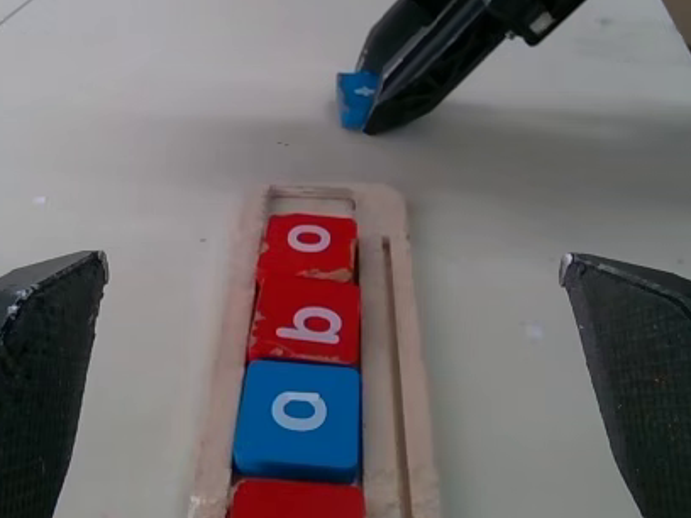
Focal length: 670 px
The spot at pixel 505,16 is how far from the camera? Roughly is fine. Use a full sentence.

The distance from the camera to the spot at pixel 505,16 comes out to 10 in.

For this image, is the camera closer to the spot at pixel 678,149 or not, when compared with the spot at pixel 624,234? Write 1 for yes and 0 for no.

0

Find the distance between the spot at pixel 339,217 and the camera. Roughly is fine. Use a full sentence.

The distance from the camera to the spot at pixel 339,217 comes out to 9 in.

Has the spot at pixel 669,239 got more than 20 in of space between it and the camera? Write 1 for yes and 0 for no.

0

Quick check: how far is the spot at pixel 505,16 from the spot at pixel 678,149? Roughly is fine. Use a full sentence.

Measured point to point, the spot at pixel 505,16 and the spot at pixel 678,149 are 4 in apart.

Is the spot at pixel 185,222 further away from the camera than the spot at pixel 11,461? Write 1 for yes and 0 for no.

1

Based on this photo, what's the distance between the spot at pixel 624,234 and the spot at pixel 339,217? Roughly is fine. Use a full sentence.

The 3D distance between the spot at pixel 624,234 and the spot at pixel 339,217 comes to 4 in.

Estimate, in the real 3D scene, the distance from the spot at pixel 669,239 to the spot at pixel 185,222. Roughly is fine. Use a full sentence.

Taking depth into account, the spot at pixel 669,239 and the spot at pixel 185,222 are 7 in apart.

